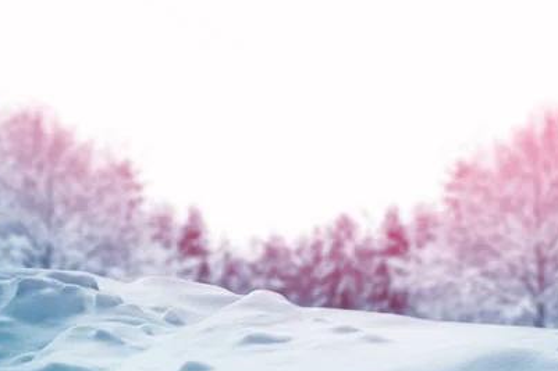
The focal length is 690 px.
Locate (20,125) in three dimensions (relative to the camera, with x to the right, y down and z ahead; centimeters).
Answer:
(-739, -171, 1993)

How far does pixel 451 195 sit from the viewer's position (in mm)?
18866

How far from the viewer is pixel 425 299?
2182 centimetres

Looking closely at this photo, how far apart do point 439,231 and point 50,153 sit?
11.1 meters

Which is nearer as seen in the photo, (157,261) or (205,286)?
(205,286)

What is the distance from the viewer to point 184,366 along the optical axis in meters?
3.53

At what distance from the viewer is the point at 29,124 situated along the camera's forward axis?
1994 centimetres

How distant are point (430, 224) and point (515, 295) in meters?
4.71

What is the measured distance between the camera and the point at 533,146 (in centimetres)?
1740

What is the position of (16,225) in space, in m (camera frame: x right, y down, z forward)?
(-7.34, 1.12, 19.54)

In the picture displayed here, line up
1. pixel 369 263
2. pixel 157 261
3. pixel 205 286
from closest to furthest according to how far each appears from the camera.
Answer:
pixel 205 286 → pixel 157 261 → pixel 369 263

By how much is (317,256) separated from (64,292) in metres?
29.3

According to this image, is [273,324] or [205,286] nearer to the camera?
[273,324]

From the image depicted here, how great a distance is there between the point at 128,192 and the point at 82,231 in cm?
238

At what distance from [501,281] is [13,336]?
49.8 ft

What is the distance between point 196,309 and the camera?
17.4ft

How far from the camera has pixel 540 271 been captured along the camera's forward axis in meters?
17.0

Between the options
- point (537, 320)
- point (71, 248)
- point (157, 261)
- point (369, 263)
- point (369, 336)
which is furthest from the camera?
point (369, 263)

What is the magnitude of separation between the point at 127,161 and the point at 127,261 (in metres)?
3.17

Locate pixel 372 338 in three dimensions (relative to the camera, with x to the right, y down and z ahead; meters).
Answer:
(0.53, 0.87, 3.97)

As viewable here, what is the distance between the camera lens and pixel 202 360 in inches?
146

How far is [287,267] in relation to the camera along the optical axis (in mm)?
37684

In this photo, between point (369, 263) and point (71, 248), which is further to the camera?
point (369, 263)
